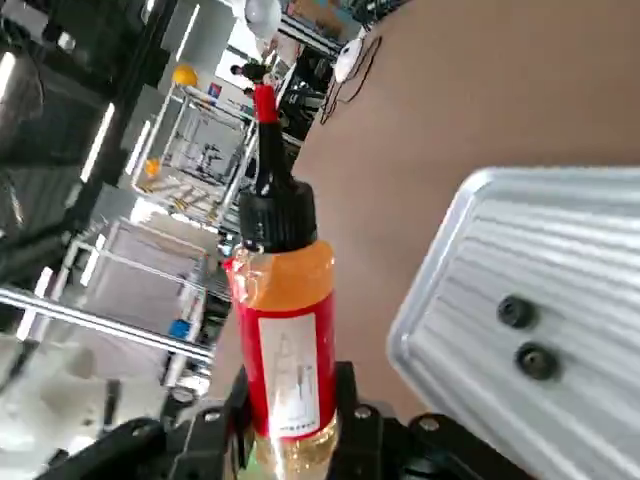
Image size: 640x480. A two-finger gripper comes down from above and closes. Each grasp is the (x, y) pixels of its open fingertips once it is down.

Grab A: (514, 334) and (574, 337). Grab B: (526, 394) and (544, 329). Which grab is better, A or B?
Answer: B

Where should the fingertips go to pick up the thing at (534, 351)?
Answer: [[524, 395], [548, 329]]

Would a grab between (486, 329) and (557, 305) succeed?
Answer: Yes

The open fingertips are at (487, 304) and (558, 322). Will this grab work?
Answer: Yes

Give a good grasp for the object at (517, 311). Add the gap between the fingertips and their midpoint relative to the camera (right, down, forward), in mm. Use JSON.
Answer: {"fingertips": [[504, 340], [531, 285]], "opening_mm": 42, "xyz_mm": [135, 49, 264]}

